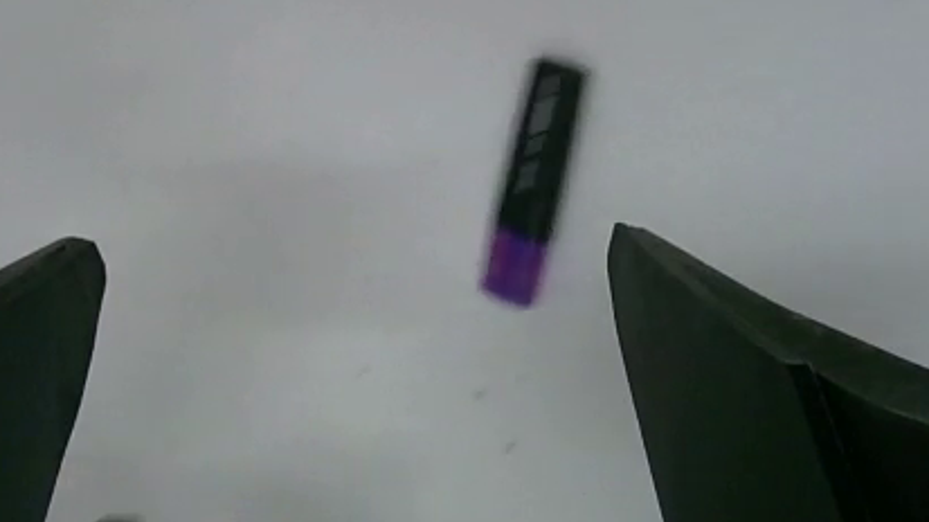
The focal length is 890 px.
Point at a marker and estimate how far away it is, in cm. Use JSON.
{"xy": [536, 181], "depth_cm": 36.0}
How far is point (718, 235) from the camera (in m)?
0.332
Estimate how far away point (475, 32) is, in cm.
38.1
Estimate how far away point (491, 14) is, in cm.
37.5
